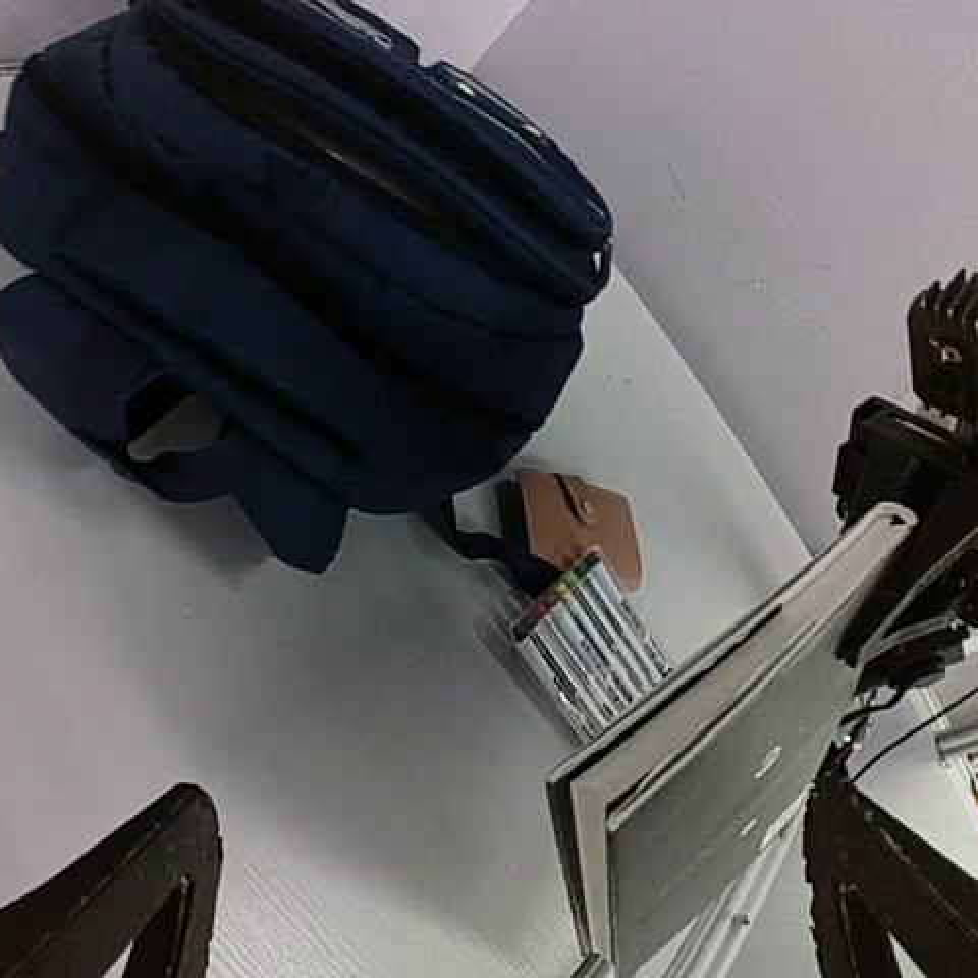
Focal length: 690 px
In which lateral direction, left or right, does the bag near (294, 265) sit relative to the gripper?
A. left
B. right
A.
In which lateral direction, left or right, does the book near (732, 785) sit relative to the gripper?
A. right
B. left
A.
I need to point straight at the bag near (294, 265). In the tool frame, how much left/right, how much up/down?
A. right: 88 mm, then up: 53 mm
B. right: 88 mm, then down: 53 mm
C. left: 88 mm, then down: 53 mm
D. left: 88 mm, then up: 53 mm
D.
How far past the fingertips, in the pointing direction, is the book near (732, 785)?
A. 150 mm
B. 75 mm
B.
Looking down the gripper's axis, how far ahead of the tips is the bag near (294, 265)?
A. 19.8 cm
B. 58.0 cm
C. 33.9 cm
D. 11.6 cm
A.
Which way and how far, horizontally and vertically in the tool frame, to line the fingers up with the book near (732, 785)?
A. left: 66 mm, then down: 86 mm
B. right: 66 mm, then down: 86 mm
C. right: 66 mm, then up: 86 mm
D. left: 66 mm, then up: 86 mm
B.
